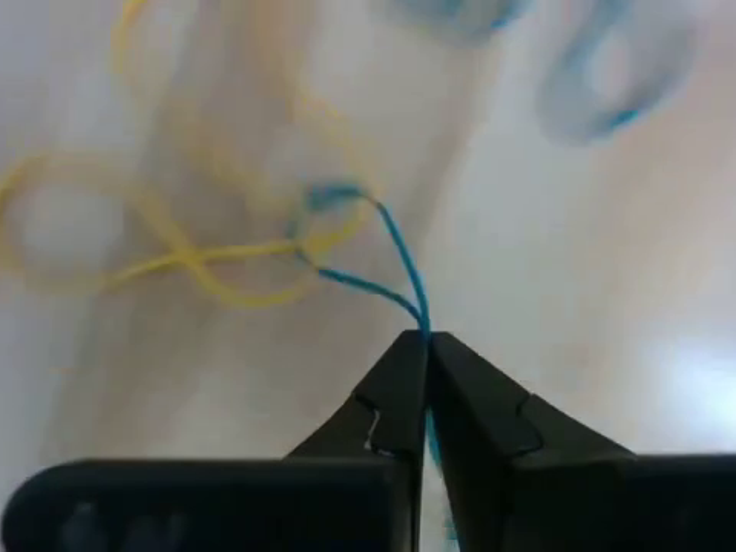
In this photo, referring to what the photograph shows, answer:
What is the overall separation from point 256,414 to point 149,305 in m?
0.035

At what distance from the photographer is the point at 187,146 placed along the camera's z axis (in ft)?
0.371

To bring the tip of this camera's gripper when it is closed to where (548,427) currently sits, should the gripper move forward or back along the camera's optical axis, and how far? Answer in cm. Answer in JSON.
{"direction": "back", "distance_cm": 4.3}

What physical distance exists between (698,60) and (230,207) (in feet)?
0.457

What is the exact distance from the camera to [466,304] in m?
0.129

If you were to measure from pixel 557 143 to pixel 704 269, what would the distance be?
2.43 inches

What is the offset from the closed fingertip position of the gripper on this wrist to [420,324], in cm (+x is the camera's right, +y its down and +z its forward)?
(-0.2, -0.6, 1.8)

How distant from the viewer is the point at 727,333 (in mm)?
148

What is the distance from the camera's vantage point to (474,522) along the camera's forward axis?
0.251 ft

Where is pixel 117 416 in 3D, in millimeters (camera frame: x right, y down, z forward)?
(-55, 31, 113)

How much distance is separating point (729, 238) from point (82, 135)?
6.94 inches

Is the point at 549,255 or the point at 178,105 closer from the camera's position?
the point at 178,105

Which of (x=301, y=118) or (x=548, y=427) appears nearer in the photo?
(x=548, y=427)

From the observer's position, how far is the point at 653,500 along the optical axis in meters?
0.036

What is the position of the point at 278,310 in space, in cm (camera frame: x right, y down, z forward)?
(-2.1, 0.8, 11.9)

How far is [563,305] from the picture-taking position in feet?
0.444

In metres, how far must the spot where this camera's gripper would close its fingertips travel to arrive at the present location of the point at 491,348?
0.029

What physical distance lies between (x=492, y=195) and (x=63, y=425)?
0.114 metres

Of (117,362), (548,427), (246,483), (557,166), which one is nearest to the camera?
(246,483)

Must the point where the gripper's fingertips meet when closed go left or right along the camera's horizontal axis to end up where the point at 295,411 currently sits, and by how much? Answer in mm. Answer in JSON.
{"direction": "left", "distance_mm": 33}

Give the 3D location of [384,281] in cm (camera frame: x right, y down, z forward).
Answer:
(0.4, 0.1, 12.4)

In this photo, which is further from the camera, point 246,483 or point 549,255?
point 549,255

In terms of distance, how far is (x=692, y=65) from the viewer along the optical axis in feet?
0.462

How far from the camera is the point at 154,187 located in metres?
0.112

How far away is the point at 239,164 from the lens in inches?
4.55

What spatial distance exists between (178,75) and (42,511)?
100 millimetres

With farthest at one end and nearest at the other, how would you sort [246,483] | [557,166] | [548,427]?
[557,166] > [548,427] > [246,483]
